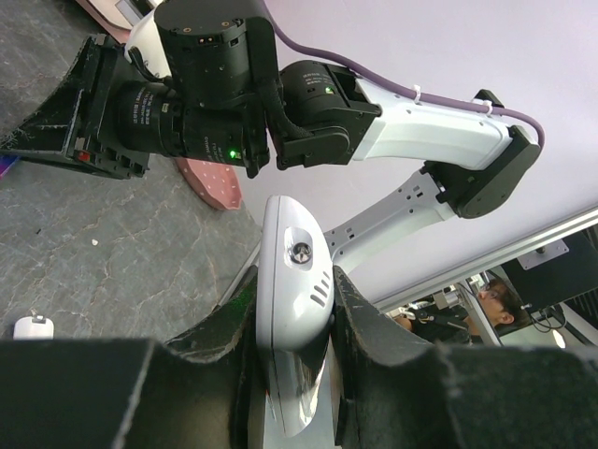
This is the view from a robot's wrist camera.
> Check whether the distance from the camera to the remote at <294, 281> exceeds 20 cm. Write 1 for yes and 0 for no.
0
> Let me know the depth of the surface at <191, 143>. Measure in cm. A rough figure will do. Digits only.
28
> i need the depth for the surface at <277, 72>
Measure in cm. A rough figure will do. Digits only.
25
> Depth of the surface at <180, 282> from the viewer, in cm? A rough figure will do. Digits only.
46
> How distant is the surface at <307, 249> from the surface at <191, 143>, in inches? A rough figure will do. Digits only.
8
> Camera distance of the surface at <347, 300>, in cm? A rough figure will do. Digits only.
10
